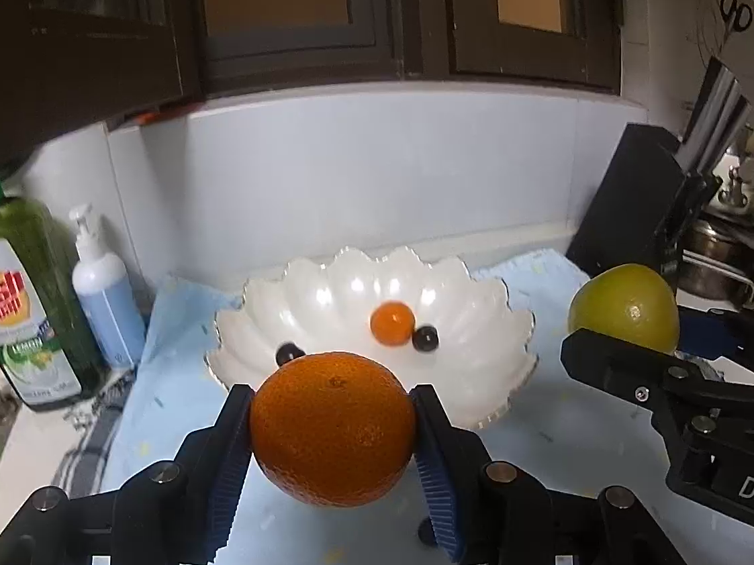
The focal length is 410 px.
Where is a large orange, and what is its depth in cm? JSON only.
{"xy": [330, 419], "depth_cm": 9.7}
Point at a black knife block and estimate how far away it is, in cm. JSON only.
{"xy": [644, 207], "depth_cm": 37.8}
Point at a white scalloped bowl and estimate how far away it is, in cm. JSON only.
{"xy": [319, 306], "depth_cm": 45.6}
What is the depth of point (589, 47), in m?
0.488
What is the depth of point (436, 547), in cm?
23.4
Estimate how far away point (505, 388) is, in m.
0.297
